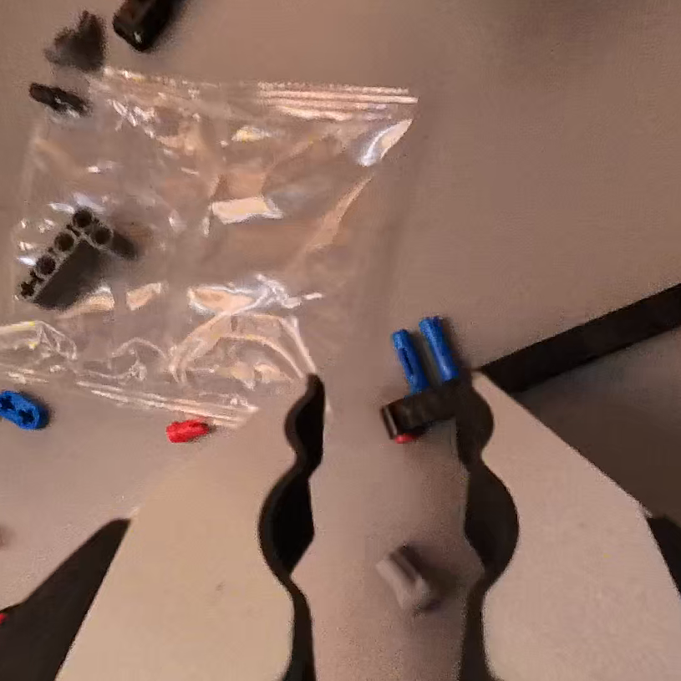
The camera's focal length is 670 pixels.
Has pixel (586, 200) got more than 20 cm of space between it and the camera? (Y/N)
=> N
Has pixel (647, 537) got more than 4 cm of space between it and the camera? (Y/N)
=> Y
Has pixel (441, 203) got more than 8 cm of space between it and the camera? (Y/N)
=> Y
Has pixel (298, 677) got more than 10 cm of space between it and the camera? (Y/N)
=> N
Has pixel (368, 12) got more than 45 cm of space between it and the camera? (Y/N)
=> N
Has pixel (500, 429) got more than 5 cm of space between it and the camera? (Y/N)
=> Y
